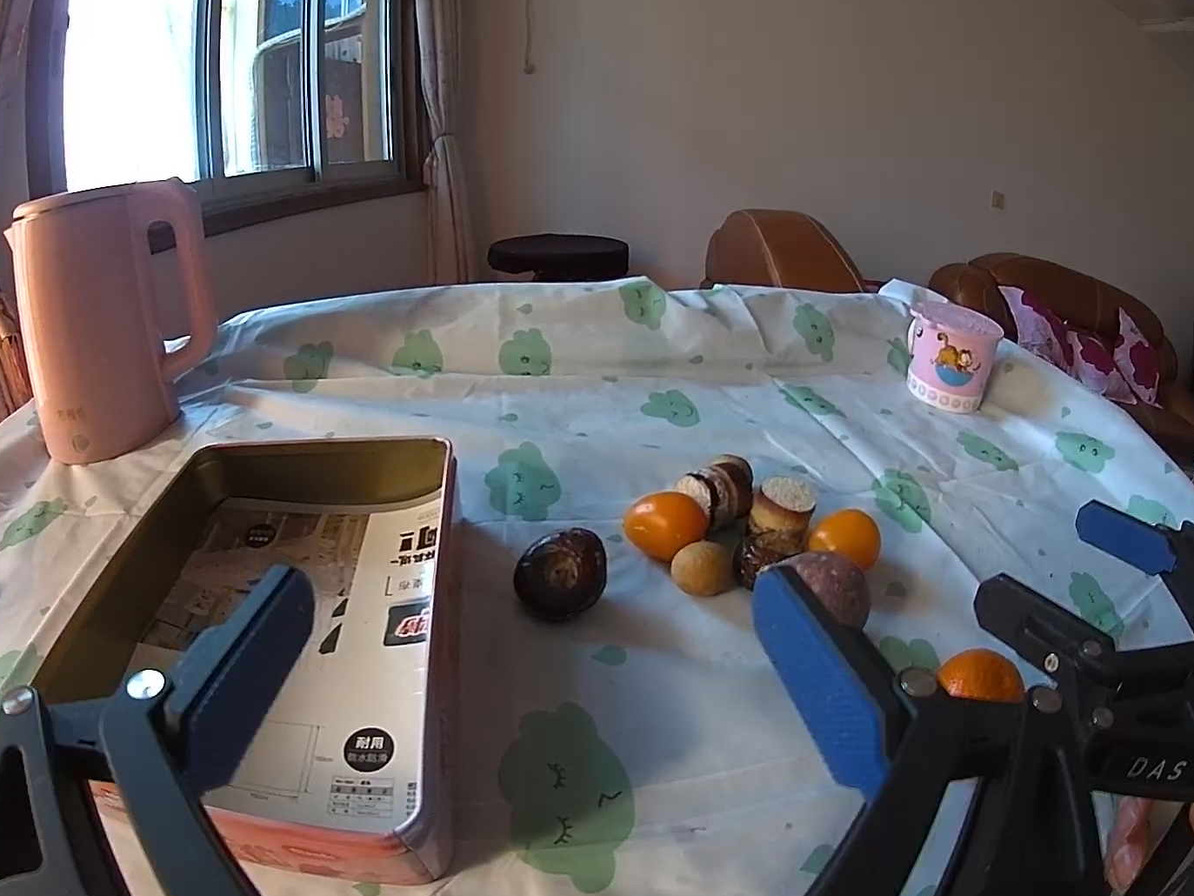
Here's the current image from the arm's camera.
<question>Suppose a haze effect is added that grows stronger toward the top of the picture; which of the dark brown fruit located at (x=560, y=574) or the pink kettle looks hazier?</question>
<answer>the pink kettle</answer>
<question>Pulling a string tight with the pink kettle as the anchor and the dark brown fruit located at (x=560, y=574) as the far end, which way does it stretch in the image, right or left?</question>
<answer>right</answer>
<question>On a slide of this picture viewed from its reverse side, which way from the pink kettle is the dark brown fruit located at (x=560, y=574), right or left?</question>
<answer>left</answer>
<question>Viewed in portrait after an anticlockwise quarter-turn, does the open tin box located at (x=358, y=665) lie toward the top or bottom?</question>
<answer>bottom</answer>
